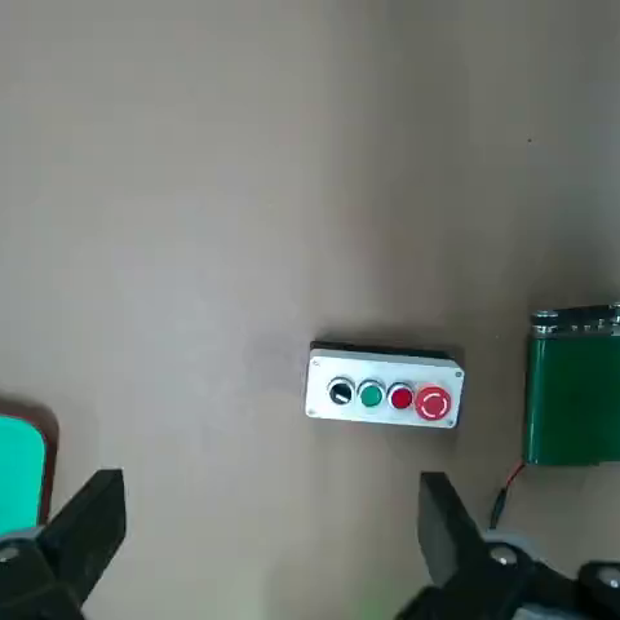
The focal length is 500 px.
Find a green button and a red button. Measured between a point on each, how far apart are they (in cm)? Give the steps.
Green button: pixel (370, 394), depth ≈ 54.3 cm
Red button: pixel (433, 403), depth ≈ 53.6 cm
Gap across the image ≈ 6.7 cm
Depth gap = 54.3 - 53.6 = 0.7 cm
Total distance = √(gap across the image² + depth gap²) = √(6.7² + 0.7²) = 6.7 cm
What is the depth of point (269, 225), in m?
0.581
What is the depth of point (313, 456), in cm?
64.0
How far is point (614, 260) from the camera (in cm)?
59.4
